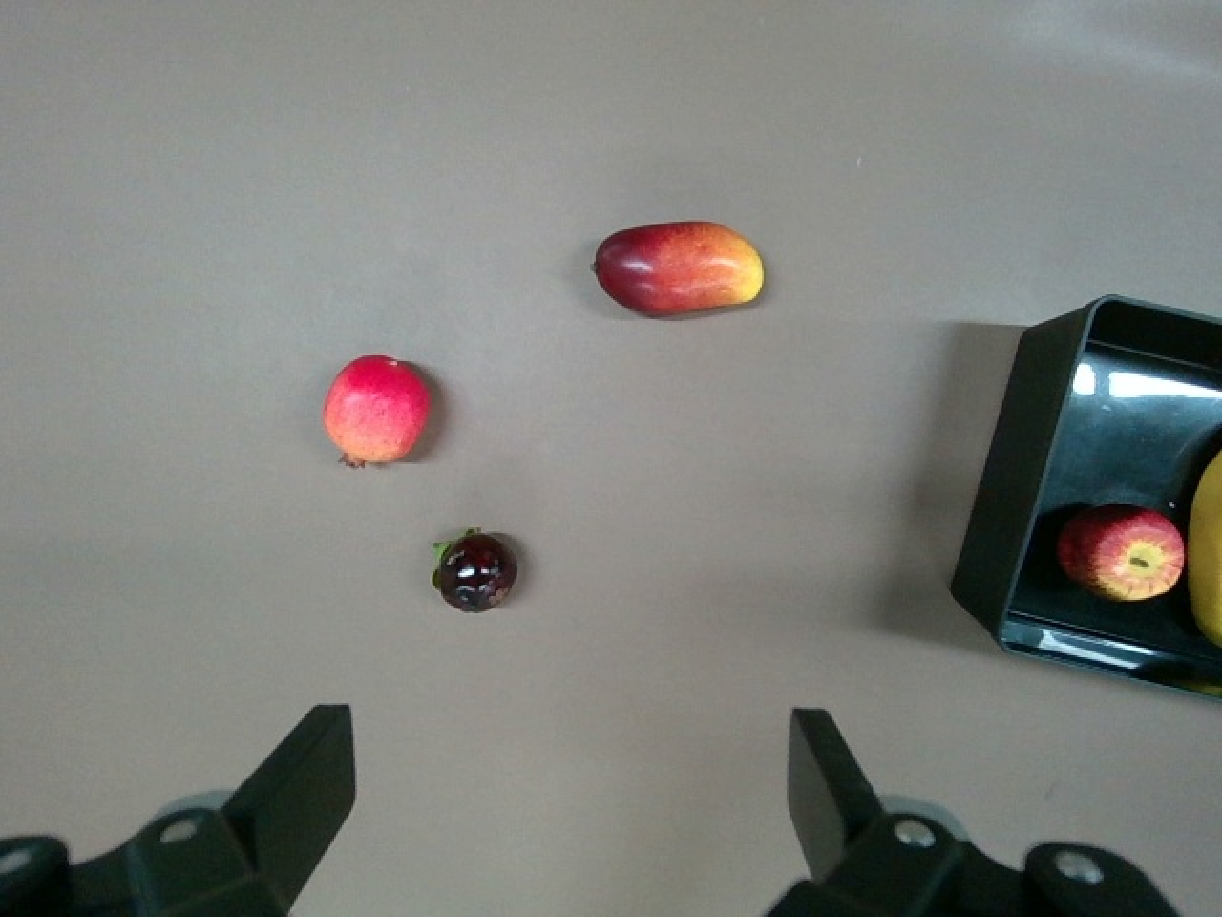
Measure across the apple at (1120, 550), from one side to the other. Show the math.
Physical size ~ 6.8 cm
Edge pixels: (1120, 505), (1120, 600)
Size in pixels = 600 - 505 = 95 px
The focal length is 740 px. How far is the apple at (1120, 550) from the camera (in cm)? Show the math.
Distance from the camera = focal length * physical size / size in pixels = 740 * 6.8 / 95 = 53.0 cm
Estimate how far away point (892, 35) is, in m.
0.550
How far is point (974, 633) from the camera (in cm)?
59.3
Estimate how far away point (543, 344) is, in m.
0.583
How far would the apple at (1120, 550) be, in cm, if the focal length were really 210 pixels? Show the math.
Distance from the camera = focal length * physical size / size in pixels = 210 * 6.8 / 95 = 15.0 cm
